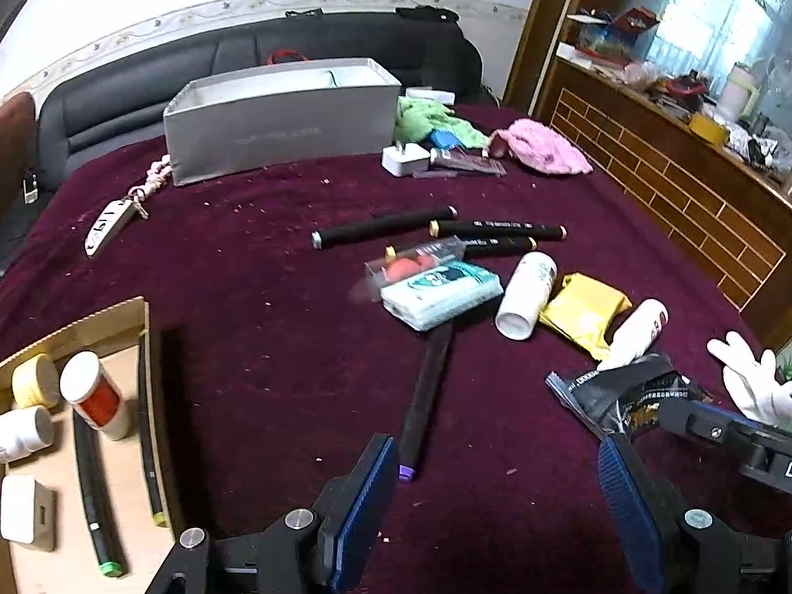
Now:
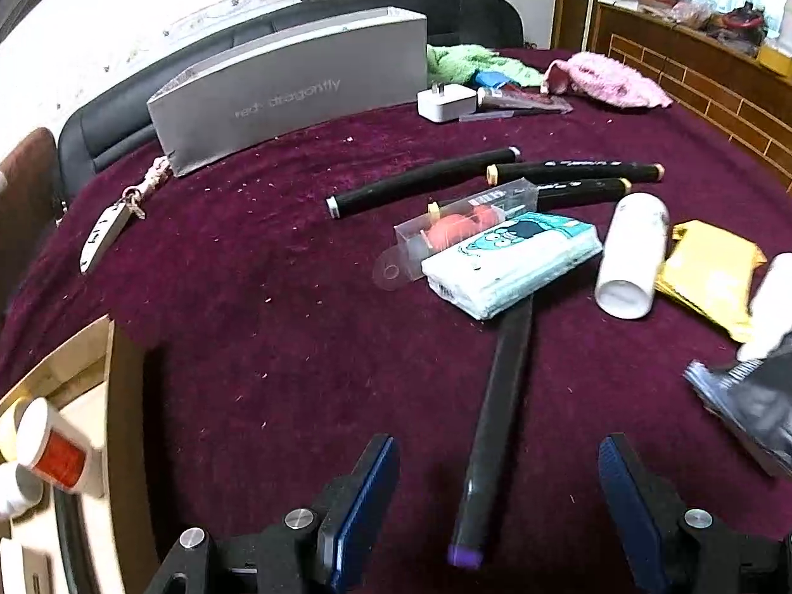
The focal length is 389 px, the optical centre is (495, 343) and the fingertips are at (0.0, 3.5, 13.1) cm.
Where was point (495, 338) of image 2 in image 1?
[426, 345]
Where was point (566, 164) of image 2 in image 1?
[490, 224]
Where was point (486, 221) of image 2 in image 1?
[427, 265]
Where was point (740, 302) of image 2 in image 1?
[600, 333]
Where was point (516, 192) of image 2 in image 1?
[449, 246]
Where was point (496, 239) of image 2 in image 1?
[432, 279]
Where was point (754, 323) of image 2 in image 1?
[611, 348]
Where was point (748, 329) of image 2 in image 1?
[605, 352]
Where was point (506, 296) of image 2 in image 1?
[436, 317]
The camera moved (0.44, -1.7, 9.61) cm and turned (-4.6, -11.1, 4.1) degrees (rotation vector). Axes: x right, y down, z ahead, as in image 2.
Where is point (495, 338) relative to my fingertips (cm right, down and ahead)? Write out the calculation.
Same point in image 1: (426, 345)
Lens distortion: small
Corrected for the turn = (426, 345) rotated by (4.6, 11.1, -4.1) degrees = (501, 316)
Disparity in y = 316 - 338 = -22 px
Pixels from centre = 316 - 343 = -27 px
Depth = (focal length * move down - pixels from centre * move ahead) / disparity = (389 * (-1.7) - (-27) * 9.61) / (-22) = (-661.3 - (-259.47)) / (-22) = -401.83 / (-22) = 18.3 cm
Right of the camera = (x - centre x) * depth / focal length = (495 - 495) * 18.3 / 389 = 0.0 cm
Down from the camera = (y - centre y) * depth / focal length = (338 - 343) * 18.3 / 389 = -0.2 cm
From the fingertips = (right, down, depth) - fingertips = (0.0, -0.2, 18.3) - (0.0, 3.5, 13.1) = (0.0, -3.7, 5.2) cm
Between the fingers? no
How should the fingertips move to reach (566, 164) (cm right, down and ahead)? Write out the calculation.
Same point in image 1: (490, 224)
Lens distortion: too large to triangulate
Depth by eye ~ 25.9 cm
Right of the camera ~ 5.2 cm
Down from the camera ~ -13.1 cm
From the fingertips = (right, down, depth) - fingertips = (5.2, -13.1, 25.9) - (0.0, 3.5, 13.1) = (5.2, -16.6, 12.8) cm
Between the fingers? no
